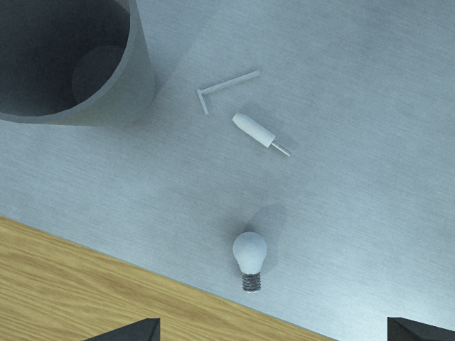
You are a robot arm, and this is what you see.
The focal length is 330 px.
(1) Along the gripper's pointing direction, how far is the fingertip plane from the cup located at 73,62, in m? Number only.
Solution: 0.111
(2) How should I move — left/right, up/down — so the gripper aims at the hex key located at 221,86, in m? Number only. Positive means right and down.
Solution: [-0.022, -0.131]
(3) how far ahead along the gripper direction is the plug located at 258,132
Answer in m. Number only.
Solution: 0.109
